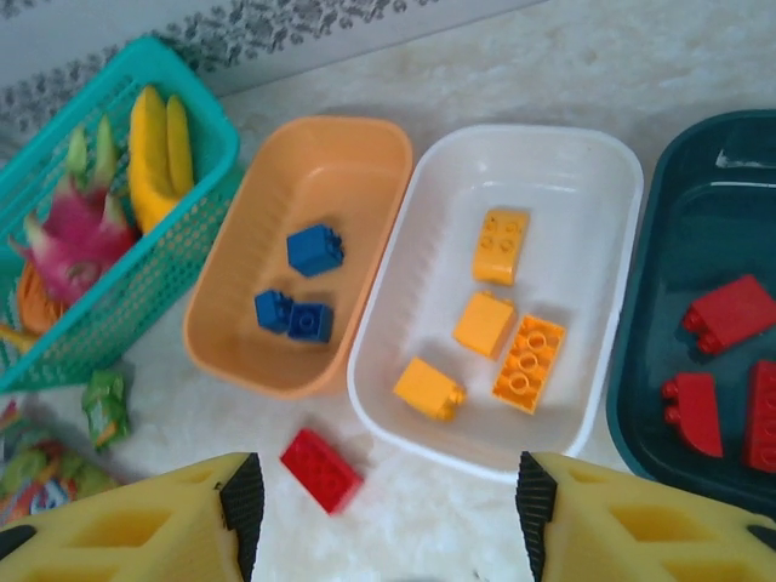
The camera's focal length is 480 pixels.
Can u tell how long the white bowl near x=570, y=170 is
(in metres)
0.247 m

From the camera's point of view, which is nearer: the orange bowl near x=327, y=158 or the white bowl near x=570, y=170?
The white bowl

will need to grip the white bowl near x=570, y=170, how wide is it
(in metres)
0.163 m

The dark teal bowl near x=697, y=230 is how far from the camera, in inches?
13.5 in

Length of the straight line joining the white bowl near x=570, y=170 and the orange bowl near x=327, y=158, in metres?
0.231 m

